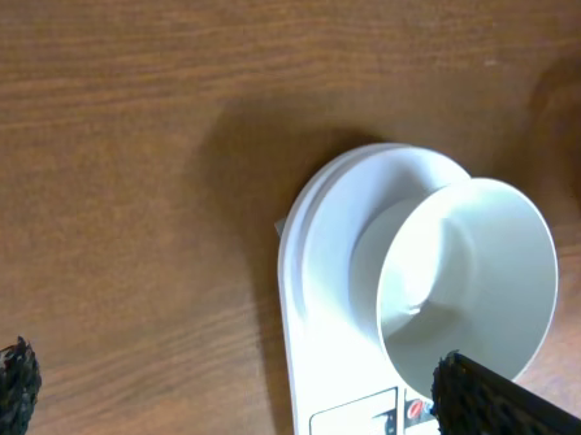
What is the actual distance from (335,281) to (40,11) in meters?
0.219

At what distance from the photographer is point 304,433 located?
26.8cm

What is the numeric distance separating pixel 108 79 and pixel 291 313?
173mm

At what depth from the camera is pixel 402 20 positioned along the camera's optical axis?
0.992ft

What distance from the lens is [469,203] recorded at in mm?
252

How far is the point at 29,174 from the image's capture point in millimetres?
212

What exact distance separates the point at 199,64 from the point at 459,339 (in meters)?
0.231

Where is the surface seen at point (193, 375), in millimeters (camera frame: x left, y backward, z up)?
(61, -257, -99)

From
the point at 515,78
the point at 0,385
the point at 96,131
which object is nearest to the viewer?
the point at 0,385

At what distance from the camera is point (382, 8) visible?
295 mm

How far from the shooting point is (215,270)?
0.847 ft

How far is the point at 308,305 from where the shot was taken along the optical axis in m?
0.249

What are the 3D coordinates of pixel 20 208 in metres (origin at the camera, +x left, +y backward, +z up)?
(0.145, -0.211, 0.005)

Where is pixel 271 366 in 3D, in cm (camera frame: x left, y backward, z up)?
(1.3, -27.8, -9.9)

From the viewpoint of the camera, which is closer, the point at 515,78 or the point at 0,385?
the point at 0,385

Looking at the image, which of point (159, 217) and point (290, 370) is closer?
point (159, 217)

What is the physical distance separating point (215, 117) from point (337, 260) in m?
0.112

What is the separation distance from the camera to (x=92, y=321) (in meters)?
0.230

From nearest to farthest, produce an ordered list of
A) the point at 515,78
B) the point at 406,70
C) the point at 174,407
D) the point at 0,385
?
the point at 0,385, the point at 174,407, the point at 406,70, the point at 515,78

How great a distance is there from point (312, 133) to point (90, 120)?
0.137 metres

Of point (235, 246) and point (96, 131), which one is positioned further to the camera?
point (235, 246)

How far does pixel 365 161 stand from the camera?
252mm

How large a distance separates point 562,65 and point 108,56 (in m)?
0.352
